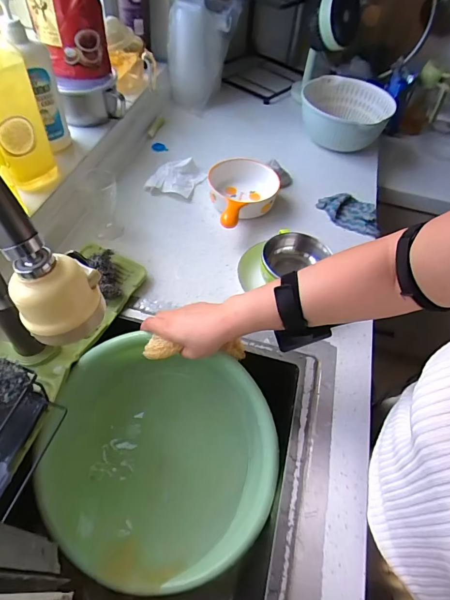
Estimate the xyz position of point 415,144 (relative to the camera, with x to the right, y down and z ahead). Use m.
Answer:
(0.553, -0.451, 1.103)

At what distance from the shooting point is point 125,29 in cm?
82.8

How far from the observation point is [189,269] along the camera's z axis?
0.692 meters

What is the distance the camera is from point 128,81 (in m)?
0.913

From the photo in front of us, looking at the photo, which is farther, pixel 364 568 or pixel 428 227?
pixel 364 568

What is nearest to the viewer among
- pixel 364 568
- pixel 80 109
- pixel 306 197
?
pixel 364 568

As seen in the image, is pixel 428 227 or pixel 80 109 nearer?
pixel 428 227

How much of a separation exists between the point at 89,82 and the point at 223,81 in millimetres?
553

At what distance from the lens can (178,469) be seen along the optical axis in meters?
0.648

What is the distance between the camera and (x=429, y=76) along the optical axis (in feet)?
3.523

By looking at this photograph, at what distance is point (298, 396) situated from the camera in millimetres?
546

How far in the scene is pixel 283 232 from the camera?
2.233ft

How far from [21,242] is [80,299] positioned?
5.1 centimetres

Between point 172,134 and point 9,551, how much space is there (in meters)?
0.930

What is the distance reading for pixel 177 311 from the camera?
524mm

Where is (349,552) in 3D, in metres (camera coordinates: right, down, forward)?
(0.143, 0.291, 0.439)

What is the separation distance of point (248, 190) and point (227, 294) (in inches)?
12.04

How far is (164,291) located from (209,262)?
0.360 feet

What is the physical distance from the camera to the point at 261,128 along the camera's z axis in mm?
1067

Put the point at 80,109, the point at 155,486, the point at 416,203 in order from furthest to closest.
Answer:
the point at 416,203, the point at 80,109, the point at 155,486

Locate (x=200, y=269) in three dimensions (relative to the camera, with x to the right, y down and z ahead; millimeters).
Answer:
(-46, -56, 695)

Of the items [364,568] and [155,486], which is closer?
[364,568]

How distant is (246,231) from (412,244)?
429 mm
